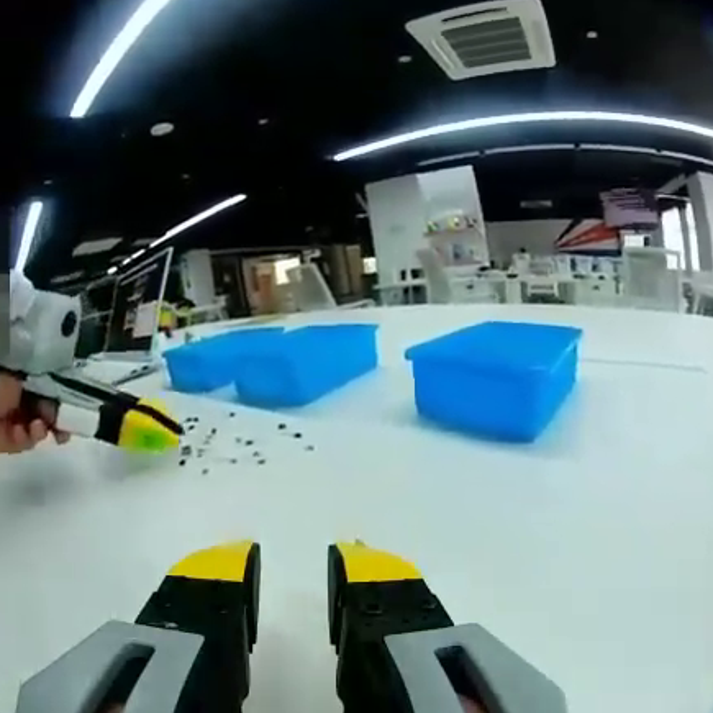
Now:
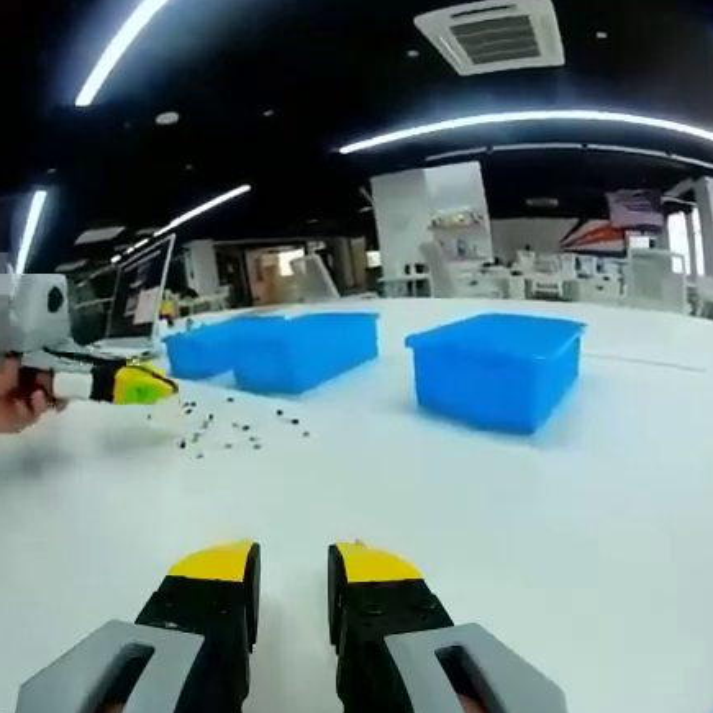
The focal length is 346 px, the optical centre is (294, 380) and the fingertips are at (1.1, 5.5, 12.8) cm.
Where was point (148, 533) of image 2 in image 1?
[152, 544]
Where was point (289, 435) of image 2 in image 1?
[291, 449]
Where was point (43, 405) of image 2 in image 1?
[42, 433]
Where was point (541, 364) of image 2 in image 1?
[540, 374]
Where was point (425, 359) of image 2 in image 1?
[424, 371]
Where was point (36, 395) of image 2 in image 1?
[36, 424]
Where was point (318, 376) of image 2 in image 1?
[319, 389]
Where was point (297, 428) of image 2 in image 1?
[299, 442]
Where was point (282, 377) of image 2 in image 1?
[283, 391]
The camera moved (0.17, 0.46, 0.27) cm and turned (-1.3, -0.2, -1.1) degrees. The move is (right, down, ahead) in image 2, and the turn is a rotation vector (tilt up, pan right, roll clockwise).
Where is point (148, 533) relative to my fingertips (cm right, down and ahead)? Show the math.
In image 1: (152, 544)
Lens distortion: too large to triangulate
Estimated depth ≈ 15.9 cm
Right of the camera ≈ -7.8 cm
Down from the camera ≈ 8.1 cm
Offset = (right, down, depth) - fingertips = (-7.8, 8.1, 15.9) - (1.1, 5.5, 12.8) = (-8.9, 2.6, 3.1) cm
Between the fingers? no
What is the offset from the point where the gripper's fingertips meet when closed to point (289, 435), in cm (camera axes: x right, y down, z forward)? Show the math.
In image 1: (291, 449)
Lens distortion: small
Corrected for the turn = (291, 449) rotated by (1.3, 0.2, 1.1) degrees = (291, 441)
Disparity in y = 441 - 435 = 6 px, too small to triangulate
Estimated depth ≈ 25.6 cm
Right of the camera = (x - centre x) * depth / focal length = (289 - 294) * 25.6 / 346 = -0.4 cm
Down from the camera = (y - centre y) * depth / focal length = (435 - 380) * 25.6 / 346 = 4.1 cm
Offset = (right, down, depth) - fingertips = (-0.4, 4.1, 25.6) - (1.1, 5.5, 12.8) = (-1.5, -1.4, 12.8) cm
Between the fingers? no
